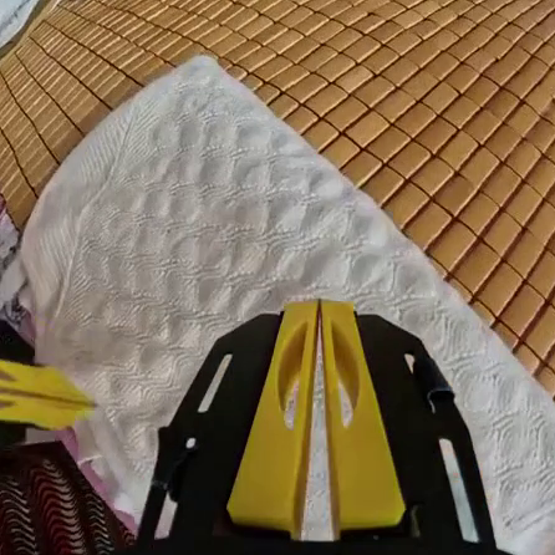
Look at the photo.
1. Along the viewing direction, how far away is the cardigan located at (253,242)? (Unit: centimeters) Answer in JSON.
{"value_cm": 22.9}
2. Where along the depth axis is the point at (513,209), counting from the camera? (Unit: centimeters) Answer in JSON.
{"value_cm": 22.0}
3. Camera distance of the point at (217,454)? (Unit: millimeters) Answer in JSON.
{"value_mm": 67}
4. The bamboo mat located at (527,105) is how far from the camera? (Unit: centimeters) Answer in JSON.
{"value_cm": 24.2}
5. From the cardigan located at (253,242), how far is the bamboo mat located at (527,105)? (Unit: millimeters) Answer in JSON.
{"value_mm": 272}
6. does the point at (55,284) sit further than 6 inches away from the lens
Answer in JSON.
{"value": true}
